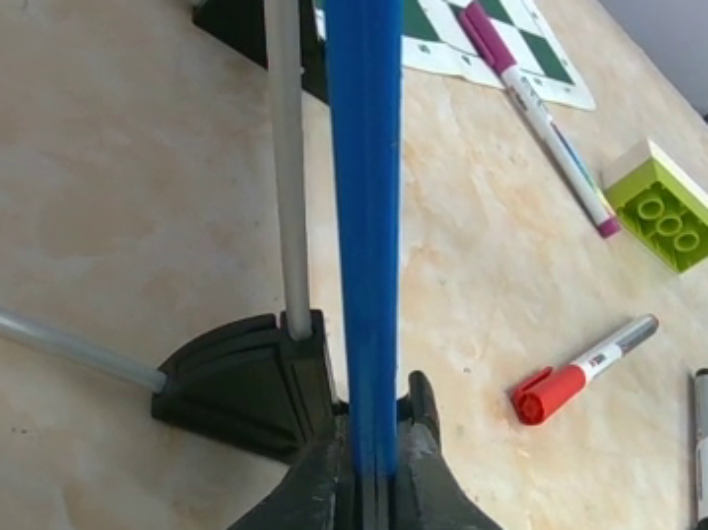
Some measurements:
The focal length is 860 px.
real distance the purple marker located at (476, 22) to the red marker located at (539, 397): 10 inches
